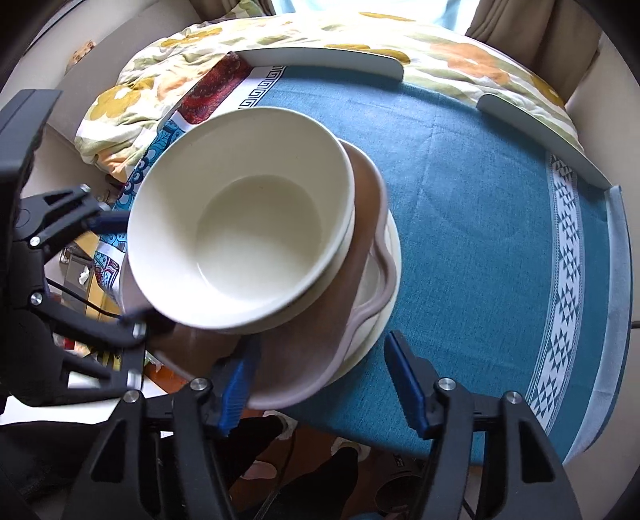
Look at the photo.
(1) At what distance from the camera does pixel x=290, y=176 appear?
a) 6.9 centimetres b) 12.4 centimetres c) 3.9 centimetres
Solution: b
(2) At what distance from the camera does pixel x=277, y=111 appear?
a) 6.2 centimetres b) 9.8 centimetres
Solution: b
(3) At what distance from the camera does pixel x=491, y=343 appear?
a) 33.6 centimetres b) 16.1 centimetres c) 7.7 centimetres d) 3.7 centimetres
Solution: b
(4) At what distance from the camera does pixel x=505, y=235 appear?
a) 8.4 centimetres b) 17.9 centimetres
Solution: b
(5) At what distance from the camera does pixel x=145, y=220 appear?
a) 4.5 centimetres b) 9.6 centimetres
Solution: b
